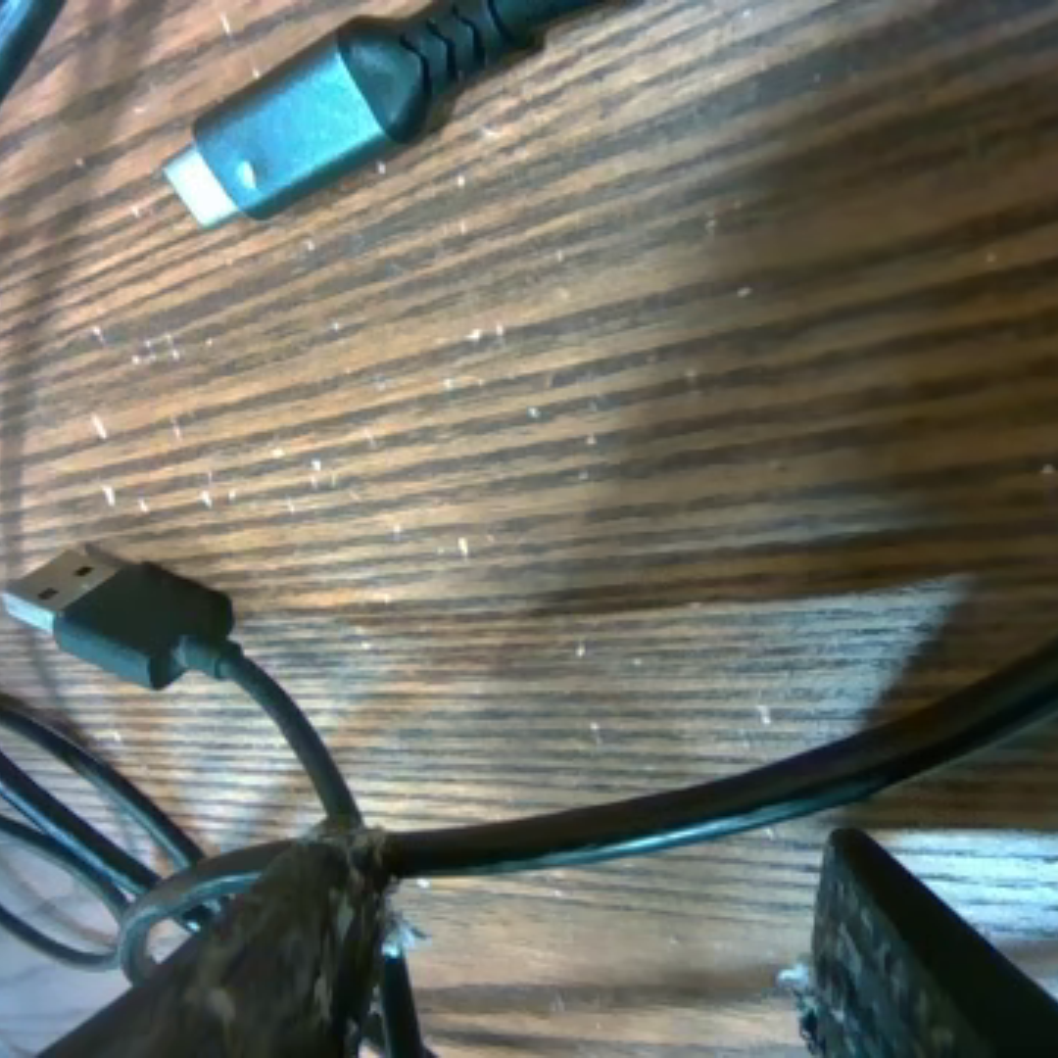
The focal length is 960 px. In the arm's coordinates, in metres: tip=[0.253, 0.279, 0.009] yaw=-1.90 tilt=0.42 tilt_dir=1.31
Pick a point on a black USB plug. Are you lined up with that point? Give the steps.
Black USB plug: pixel (133, 618)
Spot straight below the gripper: (655, 797)
Offset right in the image: about -0.076 m
Offset up in the image: about 0.004 m
Image right, in the arm's axes = (cos(yaw), sin(yaw)) = (cos(-1.90), sin(-1.90)) = (-0.323, -0.946)
Image up, in the arm's axes = (-sin(yaw), cos(yaw)) = (0.946, -0.323)
Move = offset right * image right + offset up * image up = -0.076 * (-0.323, -0.946) + 0.004 * (0.946, -0.323) = (0.028, 0.071) m
New position = tip + move = (0.253, 0.279) + (0.028, 0.071) = (0.281, 0.350) m
Distance to move = sqrt(0.028^2 + 0.071^2) = 0.076 m
Lined up (within 0.02 m)? 0.076 >= 0.02, so no
